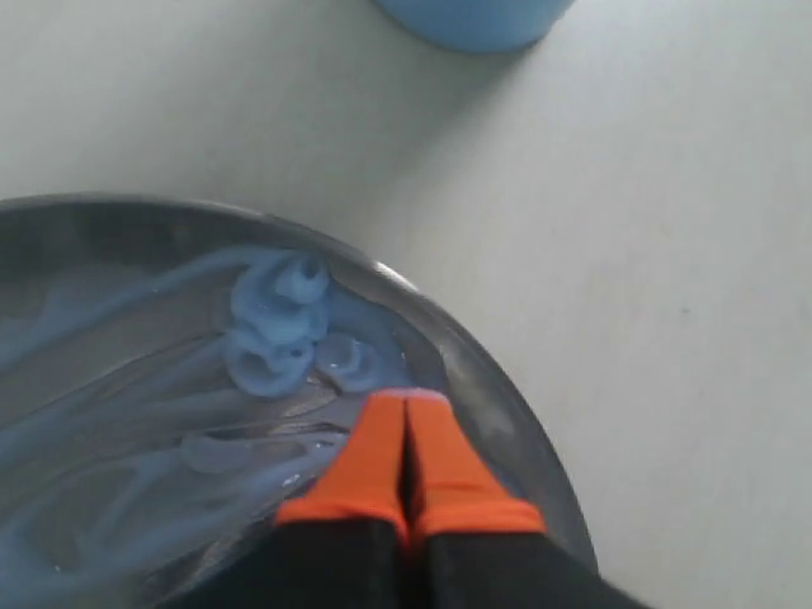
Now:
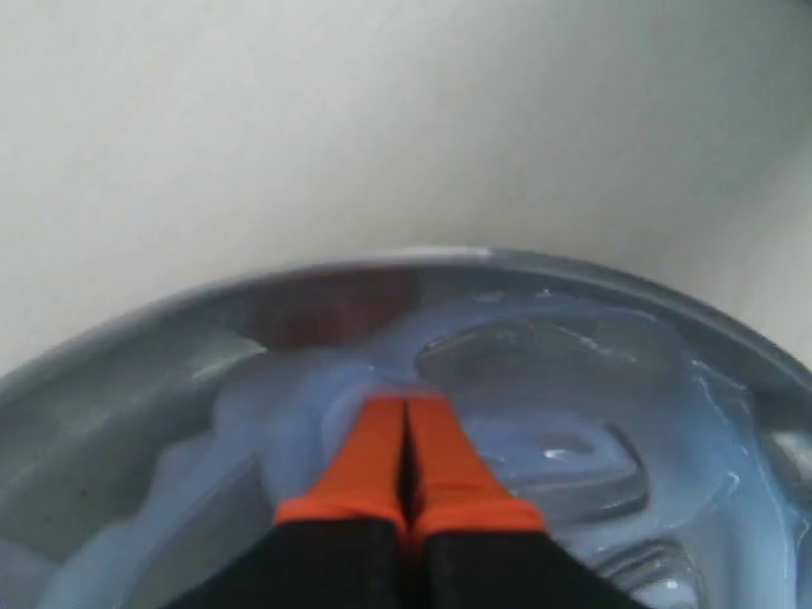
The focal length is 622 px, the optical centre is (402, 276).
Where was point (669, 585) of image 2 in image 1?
hidden
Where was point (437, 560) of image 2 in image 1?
on the gripper
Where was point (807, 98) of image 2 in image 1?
[430, 121]
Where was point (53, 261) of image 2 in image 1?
out of view
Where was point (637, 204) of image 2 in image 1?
[317, 194]
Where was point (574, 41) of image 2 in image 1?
[257, 93]
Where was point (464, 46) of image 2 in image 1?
[179, 99]
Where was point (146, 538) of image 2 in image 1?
out of view
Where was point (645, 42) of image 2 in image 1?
[308, 92]
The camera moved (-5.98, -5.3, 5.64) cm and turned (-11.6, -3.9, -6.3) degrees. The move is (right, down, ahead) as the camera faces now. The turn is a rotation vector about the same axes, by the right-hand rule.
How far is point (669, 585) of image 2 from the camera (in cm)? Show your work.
Match in image 1: hidden, so can't triangulate
Depth by eye: about 13.6 cm
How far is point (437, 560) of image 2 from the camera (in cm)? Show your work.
Match in image 1: it moves with the camera, so can't triangulate
Depth by eye: about 6.8 cm
